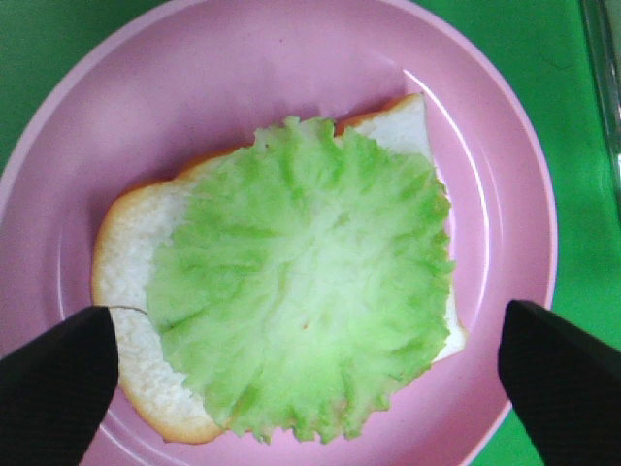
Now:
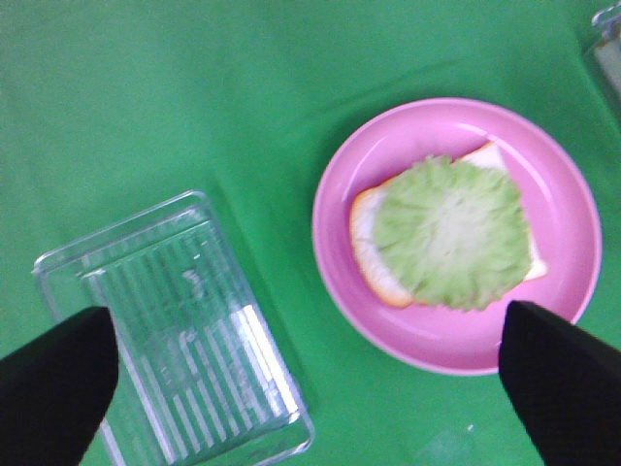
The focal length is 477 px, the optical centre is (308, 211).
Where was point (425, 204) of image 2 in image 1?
[273, 225]
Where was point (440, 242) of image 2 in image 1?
[295, 304]
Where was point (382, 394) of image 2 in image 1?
out of view
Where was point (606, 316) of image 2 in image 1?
hidden
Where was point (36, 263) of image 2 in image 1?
out of view
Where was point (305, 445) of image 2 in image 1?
out of view
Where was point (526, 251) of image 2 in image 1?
[440, 317]
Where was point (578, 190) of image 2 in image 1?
[537, 205]
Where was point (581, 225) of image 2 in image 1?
[529, 263]
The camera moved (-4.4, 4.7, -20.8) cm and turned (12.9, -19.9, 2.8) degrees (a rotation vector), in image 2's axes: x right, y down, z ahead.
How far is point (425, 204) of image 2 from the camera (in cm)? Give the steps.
Match in image 1: (273, 225)
Lens distortion: small
Without the rotation = (273, 225) rotated by (-12.9, 19.9, -2.8) degrees = (448, 336)
Shift in y = 336 − 204 = 132 px
Pixels from centre = 336 − 211 = 125 px
Depth = (focal length × move down − pixels from centre × move ahead) ÷ shift = (477 × 4.7 − 125 × (-20.8)) ÷ 132 = (2241.9 − (-2600)) ÷ 132 = 4841.9 ÷ 132 = 36.7 cm
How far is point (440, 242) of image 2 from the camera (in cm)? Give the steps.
Match in image 1: (295, 304)
Lens distortion: small
Without the rotation = (295, 304) rotated by (-12.9, 19.9, -2.8) degrees = (481, 429)
Shift in y = 429 − 242 = 187 px
Pixels from centre = 429 − 211 = 218 px
Depth = (focal length × move down − pixels from centre × move ahead) ÷ shift = (477 × 4.7 − 218 × (-20.8)) ÷ 187 = (2241.9 − (-4534.4)) ÷ 187 = 6776.3 ÷ 187 = 36.2 cm
